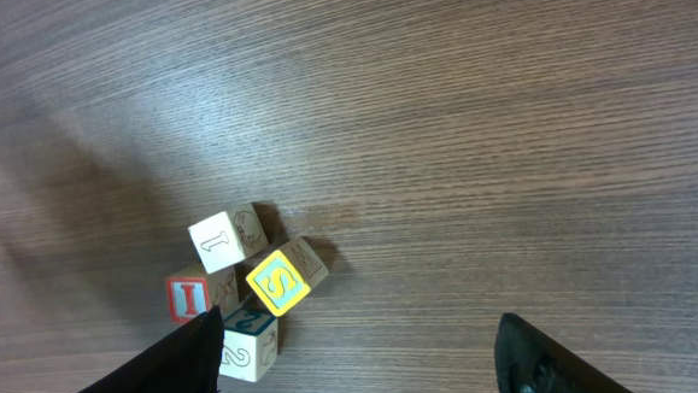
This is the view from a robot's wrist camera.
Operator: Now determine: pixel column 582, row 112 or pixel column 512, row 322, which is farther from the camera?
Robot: Pixel column 582, row 112
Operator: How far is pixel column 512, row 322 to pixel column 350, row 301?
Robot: 0.163 metres
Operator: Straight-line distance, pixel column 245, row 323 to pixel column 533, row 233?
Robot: 0.176 metres
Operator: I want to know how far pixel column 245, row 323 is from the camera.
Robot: 0.243 metres
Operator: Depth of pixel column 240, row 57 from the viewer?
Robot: 0.237 metres
